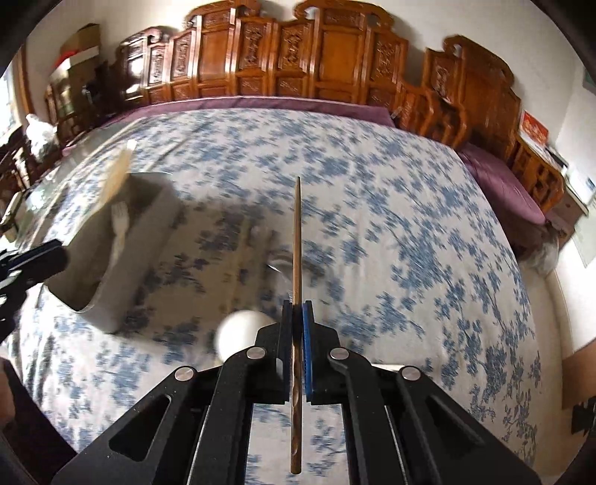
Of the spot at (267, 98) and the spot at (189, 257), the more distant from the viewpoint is the spot at (267, 98).
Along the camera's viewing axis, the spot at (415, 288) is 23.4 centimetres out.
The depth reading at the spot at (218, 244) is 25.8 centimetres.
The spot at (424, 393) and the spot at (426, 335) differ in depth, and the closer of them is the spot at (424, 393).
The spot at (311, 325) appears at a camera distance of 9.4 centimetres.
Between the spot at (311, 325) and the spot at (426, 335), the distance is 17.5 centimetres.
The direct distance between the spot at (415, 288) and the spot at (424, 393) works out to 20.8 centimetres.
